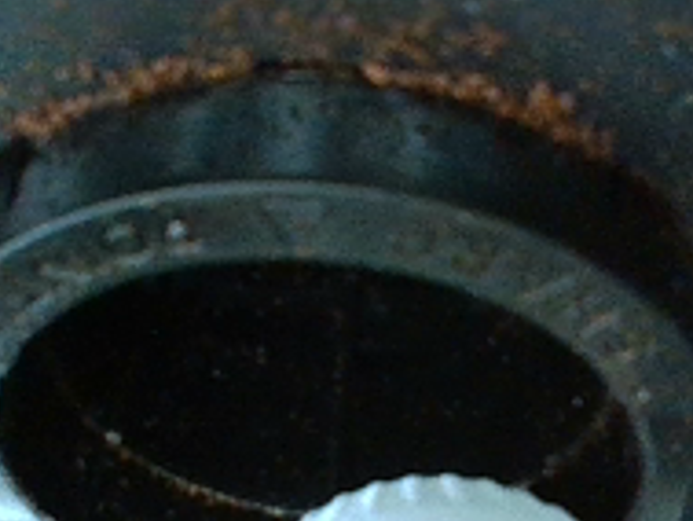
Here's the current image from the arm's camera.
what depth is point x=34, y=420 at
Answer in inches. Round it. Point x=34, y=420 sits about 4 inches away.
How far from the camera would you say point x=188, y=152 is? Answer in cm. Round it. Close to 6 centimetres.
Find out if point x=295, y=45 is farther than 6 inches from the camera no
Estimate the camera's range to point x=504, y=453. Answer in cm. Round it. Maybe 10 centimetres.
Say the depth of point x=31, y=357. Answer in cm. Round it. It's about 9 centimetres away.
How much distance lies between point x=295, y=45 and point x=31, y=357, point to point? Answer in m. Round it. About 0.04 metres.
